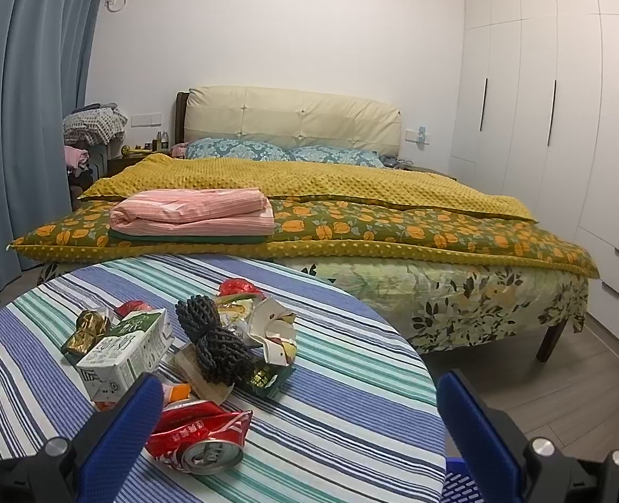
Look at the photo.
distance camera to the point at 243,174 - 52.0 inches
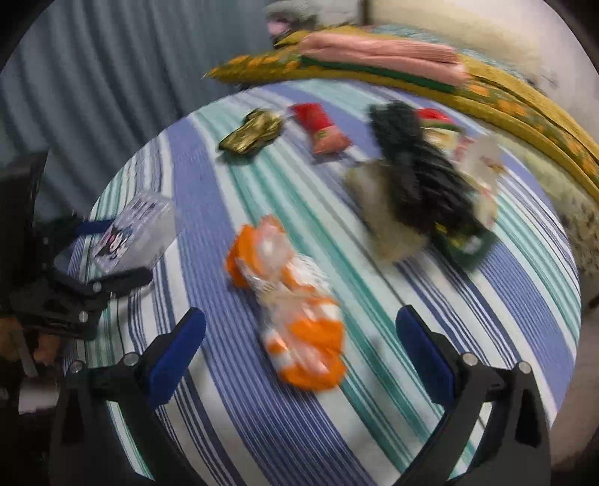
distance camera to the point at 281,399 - 4.5 inches
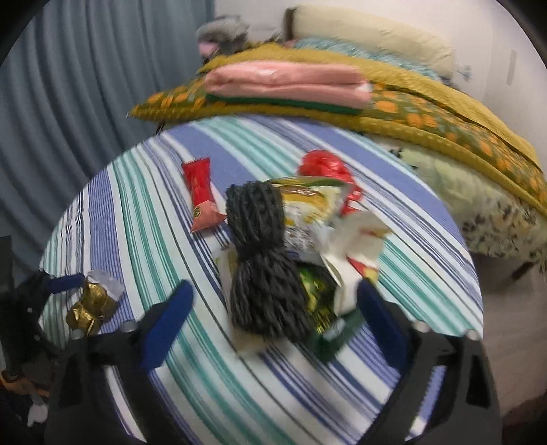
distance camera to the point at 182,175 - 11.2 inches
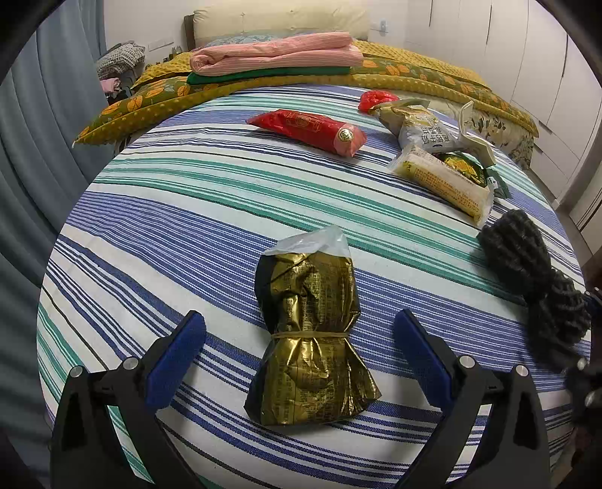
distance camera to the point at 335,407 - 2.9 inches
